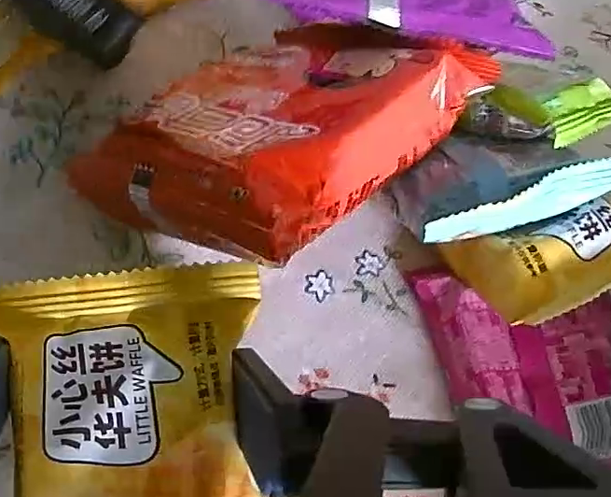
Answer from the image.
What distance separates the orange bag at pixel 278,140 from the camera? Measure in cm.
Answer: Approximately 17.1 cm.
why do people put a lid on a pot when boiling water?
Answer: it traps the heat so the water boils faster.
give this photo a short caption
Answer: colorful snack packets on a floral cloth
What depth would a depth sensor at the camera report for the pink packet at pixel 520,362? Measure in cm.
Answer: Roughly 19.1 cm from the viewpoint.
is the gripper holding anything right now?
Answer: no, it doesn't seem to be gripping anything.
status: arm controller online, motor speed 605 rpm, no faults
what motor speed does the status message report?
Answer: 605 rpm
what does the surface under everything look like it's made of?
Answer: printed fabric
